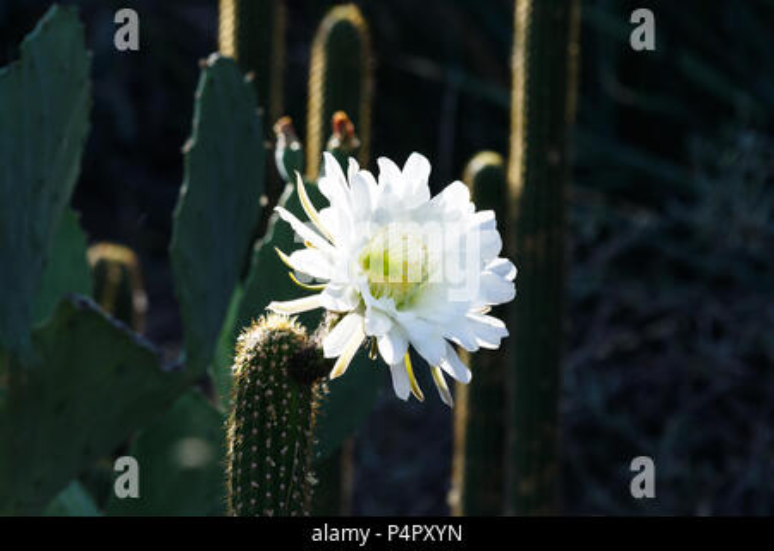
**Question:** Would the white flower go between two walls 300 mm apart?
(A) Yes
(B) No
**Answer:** (A)

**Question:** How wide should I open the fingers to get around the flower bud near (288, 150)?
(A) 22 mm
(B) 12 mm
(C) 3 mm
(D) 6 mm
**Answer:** (A)

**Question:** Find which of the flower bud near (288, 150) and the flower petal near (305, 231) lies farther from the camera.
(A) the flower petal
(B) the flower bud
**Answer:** (B)

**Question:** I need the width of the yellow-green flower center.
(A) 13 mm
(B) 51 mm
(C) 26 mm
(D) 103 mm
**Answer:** (B)

